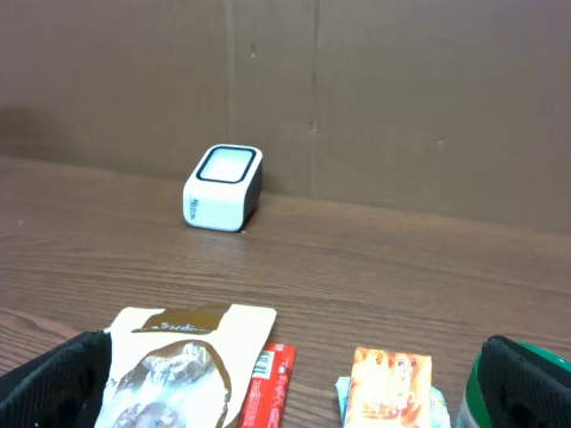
Please report the left/right offset of the pale green packet at (438, 406) from the gripper.
a: 3.4 inches to the left
b: 3.4 inches to the right
Answer: b
In the wrist camera's image, what's the vertical gap between the pale green packet at (438, 406) and the gripper's pointing direction?
a: 5.4 inches up
b: 5.4 inches down
Answer: b
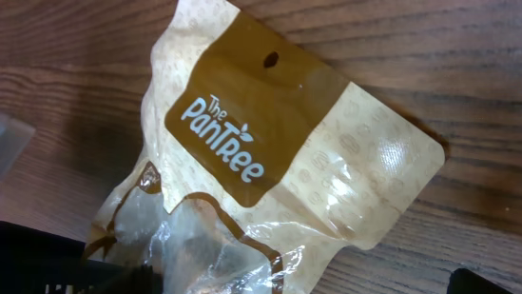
Please report the left/right offset of the packet at (283, 169) from the gripper.
Answer: 0.3 inches to the left
In the wrist camera's image, what's the vertical gap between the packet at (283, 169) and the gripper's pointing direction?
Answer: 0.6 inches up
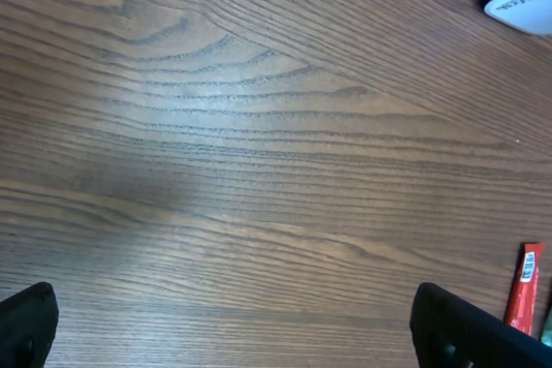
Please report the left/right offset of the thin red packet at (524, 286) from the gripper.
a: 13.1 inches to the right
b: 13.1 inches to the left
Answer: a
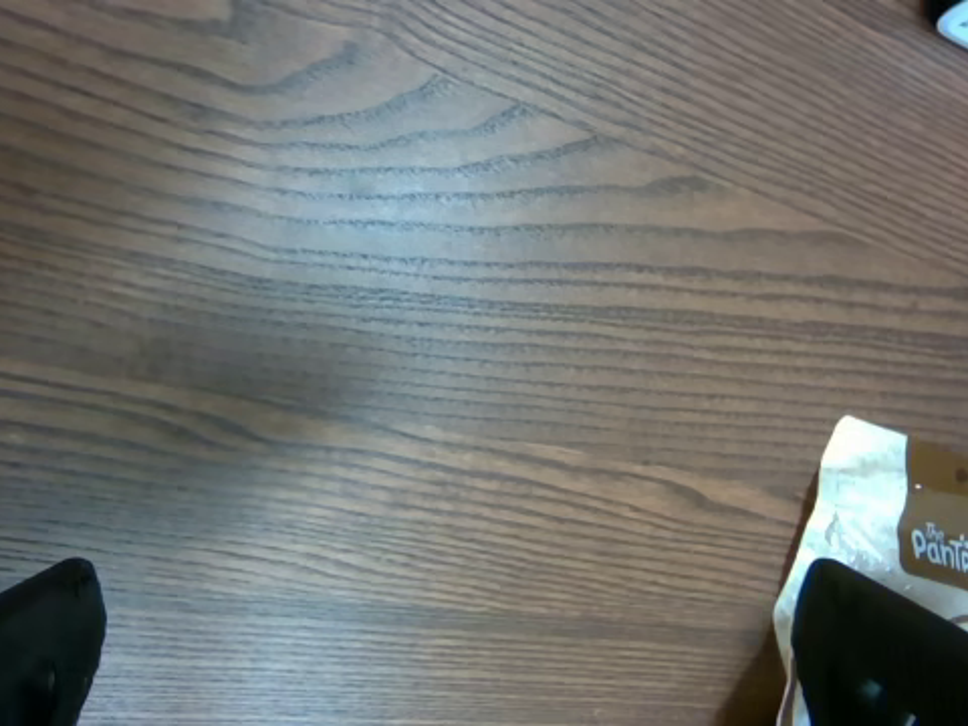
Please report the left/right offset of the packet at (926, 517) from the gripper.
a: 9.4 inches to the left
b: 9.4 inches to the right
Answer: b
